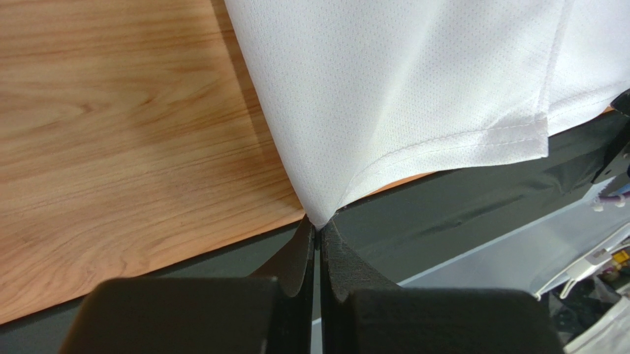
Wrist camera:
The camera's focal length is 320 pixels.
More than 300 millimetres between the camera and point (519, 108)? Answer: no
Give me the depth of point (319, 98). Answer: 108 millimetres
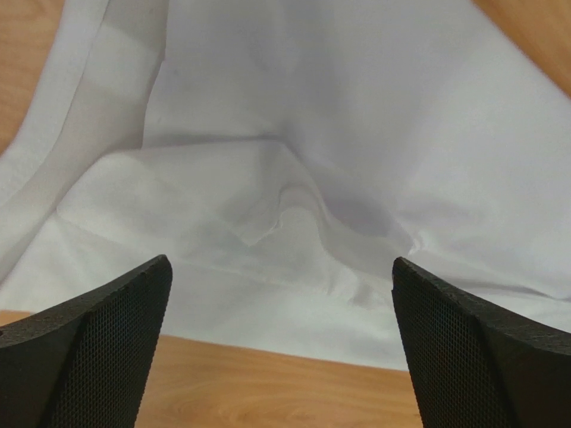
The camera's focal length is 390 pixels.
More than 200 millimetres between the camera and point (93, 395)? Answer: no
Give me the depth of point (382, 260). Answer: 259 millimetres
